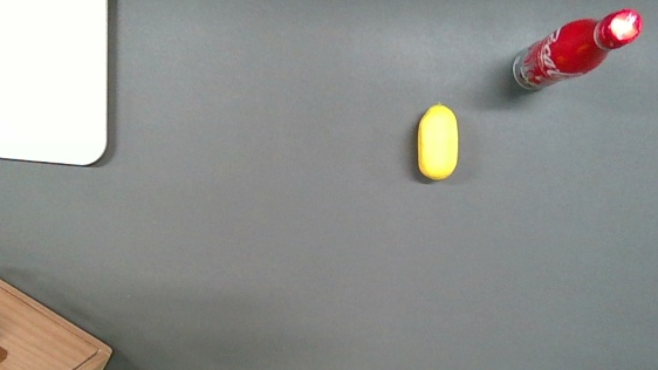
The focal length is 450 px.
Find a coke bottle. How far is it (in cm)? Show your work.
Location: (568, 52)
Edges: (563, 24), (592, 70)
Size in pixels = sqrt((592 - 563)**2 + (70 - 24)**2) = 54 px
True size ~ 5.1 cm
Depth = focal length * true size / size in pixels = 450 * 5.1 / 54 = 42.5 cm
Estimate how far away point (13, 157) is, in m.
0.593
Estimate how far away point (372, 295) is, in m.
0.598
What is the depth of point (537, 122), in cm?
55.1
